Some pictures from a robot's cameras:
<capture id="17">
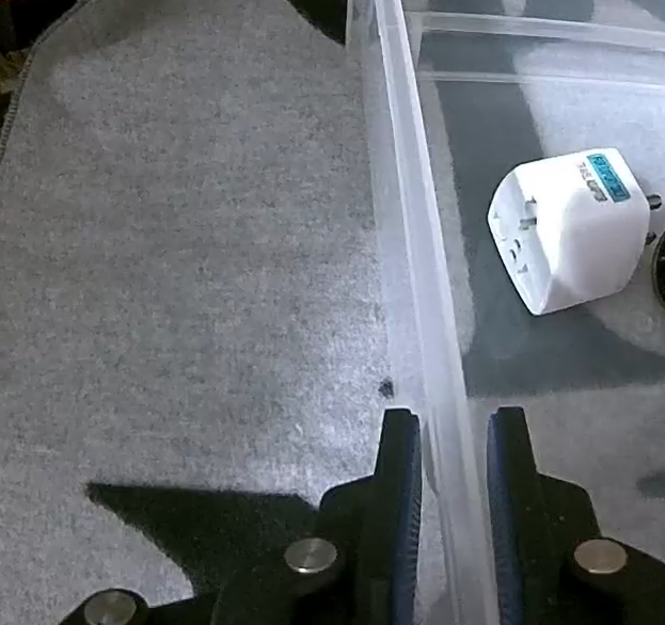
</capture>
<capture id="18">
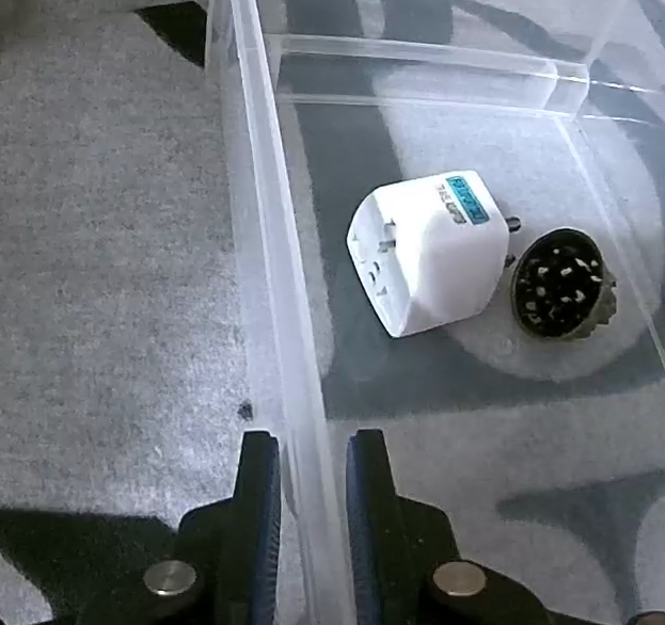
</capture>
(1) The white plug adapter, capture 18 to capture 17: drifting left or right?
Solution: right
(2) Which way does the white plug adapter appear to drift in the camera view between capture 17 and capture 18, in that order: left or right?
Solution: left
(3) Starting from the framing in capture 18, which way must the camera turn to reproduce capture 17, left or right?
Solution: left
